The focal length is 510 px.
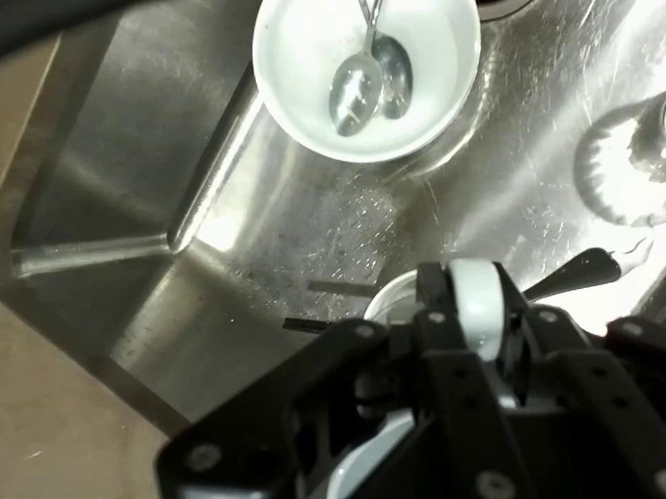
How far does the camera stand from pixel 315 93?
1.338ft

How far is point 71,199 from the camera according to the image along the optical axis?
14.14 inches

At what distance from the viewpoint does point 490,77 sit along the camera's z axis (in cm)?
39.6

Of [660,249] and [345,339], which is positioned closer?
[345,339]

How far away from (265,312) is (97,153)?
0.188m

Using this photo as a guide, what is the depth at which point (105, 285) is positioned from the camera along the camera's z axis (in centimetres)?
41.4

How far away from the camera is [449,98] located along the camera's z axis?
367mm

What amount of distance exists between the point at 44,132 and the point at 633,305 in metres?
0.413

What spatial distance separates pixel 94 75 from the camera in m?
0.325

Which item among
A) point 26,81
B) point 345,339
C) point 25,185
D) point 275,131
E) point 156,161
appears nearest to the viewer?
point 345,339

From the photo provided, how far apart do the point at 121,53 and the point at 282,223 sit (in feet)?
0.602

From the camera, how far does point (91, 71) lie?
321 mm

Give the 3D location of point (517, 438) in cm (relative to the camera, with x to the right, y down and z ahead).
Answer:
(3.2, 3.3, 8.6)

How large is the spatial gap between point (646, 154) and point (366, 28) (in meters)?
0.228

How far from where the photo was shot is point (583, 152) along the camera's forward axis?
14.72 inches

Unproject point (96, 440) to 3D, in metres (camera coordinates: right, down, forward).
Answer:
(-0.134, 0.109, 0.302)

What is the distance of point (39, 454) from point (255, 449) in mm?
295

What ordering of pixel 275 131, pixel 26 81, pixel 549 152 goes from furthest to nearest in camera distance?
pixel 275 131 → pixel 549 152 → pixel 26 81

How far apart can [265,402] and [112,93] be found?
306 millimetres

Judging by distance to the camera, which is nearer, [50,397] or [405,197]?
[50,397]

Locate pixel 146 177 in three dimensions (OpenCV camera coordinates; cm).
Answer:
(-14.5, -5.7, 41.2)

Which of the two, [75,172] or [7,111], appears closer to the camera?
[7,111]

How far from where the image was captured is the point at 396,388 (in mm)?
123
